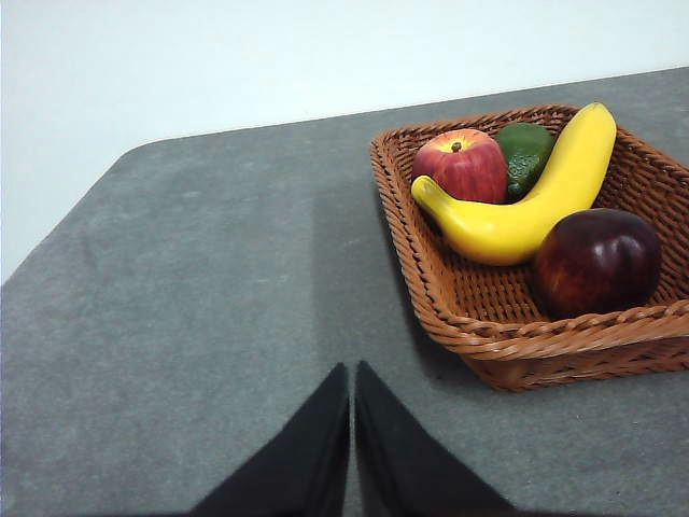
Pixel (x=544, y=221) lies at roughly 30.8 centimeters from the camera.
Pixel (x=376, y=224) has a depth from the camera of 42.5 centimeters.
Of pixel (x=357, y=292) and pixel (x=92, y=457), the more remote from the camera is pixel (x=357, y=292).
From the viewpoint of this photo, pixel (x=324, y=466) is 8.3 centimeters away.
Pixel (x=324, y=466) and pixel (x=376, y=224) are 34.9 centimeters apart.
Of pixel (x=626, y=404) and pixel (x=461, y=203), the more remote from the camera is pixel (x=461, y=203).
The distance of pixel (x=461, y=203) from pixel (x=544, y=221) is about 5.3 centimeters.
